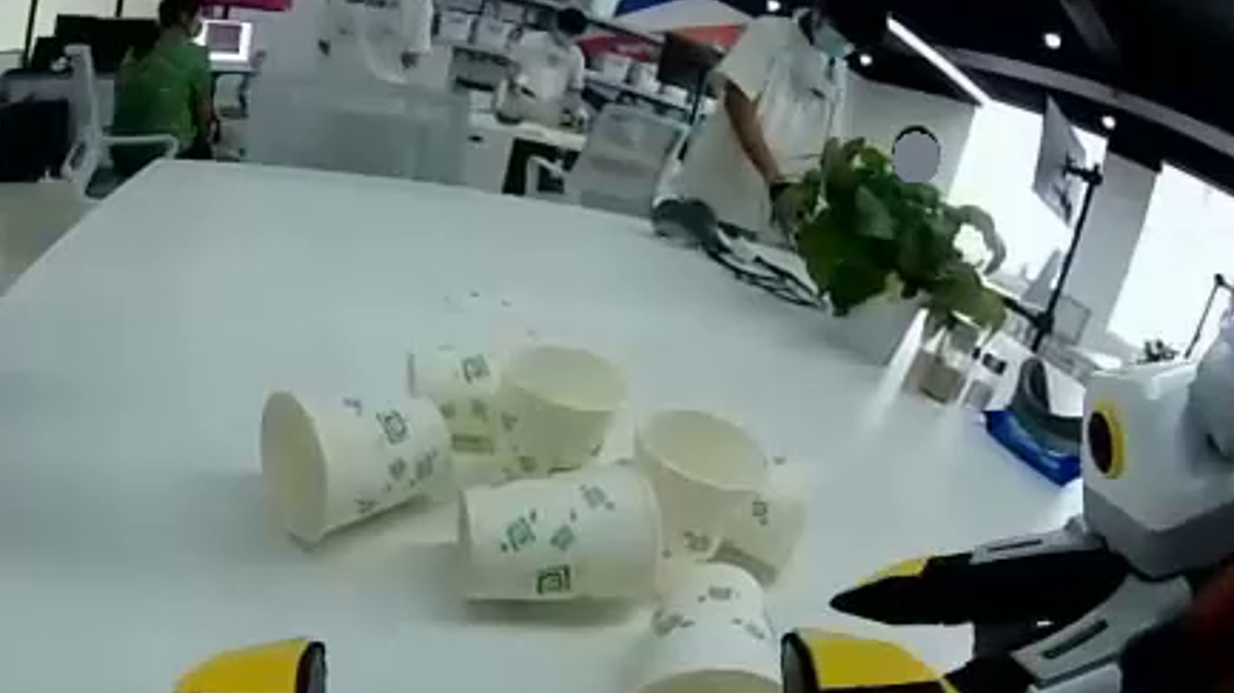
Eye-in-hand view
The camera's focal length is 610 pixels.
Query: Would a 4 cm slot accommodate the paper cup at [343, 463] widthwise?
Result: no
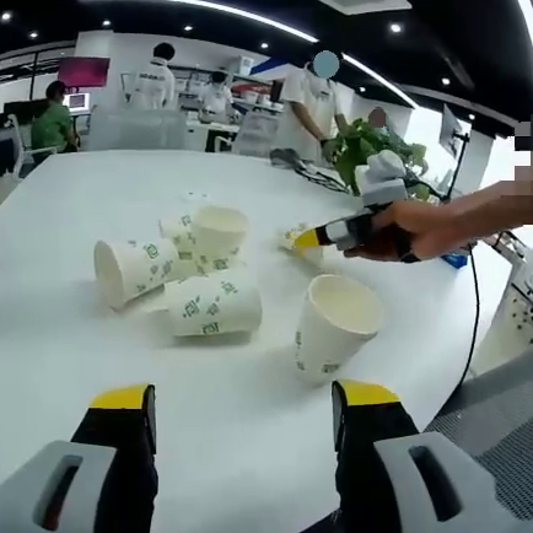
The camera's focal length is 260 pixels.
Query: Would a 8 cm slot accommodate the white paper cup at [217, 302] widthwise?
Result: yes
